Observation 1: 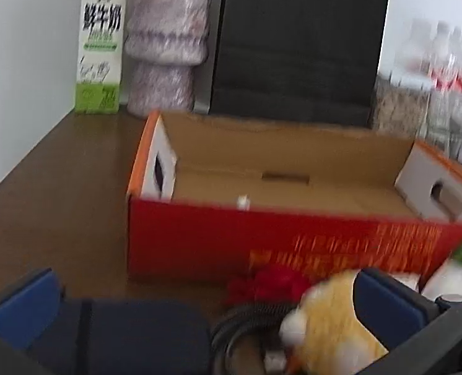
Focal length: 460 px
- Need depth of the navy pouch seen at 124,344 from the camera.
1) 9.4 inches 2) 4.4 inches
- 1
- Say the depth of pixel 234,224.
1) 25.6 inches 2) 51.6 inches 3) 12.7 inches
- 3
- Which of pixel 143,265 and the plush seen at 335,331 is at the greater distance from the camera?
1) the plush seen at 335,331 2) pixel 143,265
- 2
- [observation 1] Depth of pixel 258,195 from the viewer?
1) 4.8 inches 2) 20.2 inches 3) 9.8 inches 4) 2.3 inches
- 2
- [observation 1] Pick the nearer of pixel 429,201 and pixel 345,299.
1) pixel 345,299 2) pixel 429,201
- 1
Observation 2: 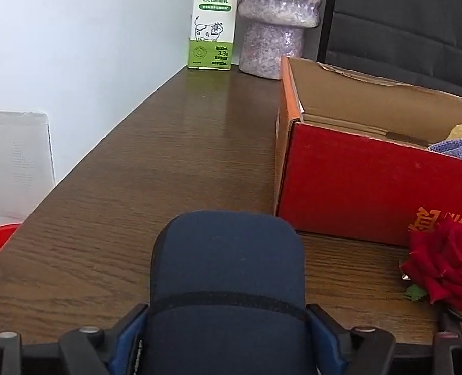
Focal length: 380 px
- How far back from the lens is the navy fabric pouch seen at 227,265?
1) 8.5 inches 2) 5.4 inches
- 2
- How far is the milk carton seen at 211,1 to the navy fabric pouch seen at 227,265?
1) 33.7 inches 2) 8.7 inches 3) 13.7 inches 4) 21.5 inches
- 4
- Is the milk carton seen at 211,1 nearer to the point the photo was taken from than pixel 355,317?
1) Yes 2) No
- 2
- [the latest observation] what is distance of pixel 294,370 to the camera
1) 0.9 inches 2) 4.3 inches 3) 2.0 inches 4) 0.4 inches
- 2
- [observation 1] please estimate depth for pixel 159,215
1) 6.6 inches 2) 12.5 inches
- 2
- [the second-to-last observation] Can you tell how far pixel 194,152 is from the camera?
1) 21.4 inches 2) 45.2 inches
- 1
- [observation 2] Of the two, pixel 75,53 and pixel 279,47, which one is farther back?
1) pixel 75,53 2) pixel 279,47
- 1
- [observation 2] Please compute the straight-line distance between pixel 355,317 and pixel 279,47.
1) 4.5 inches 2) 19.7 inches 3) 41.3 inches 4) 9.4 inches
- 2
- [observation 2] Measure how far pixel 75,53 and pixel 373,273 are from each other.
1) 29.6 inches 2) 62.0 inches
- 1
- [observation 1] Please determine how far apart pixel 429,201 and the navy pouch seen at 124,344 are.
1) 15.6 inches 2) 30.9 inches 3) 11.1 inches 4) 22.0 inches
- 1
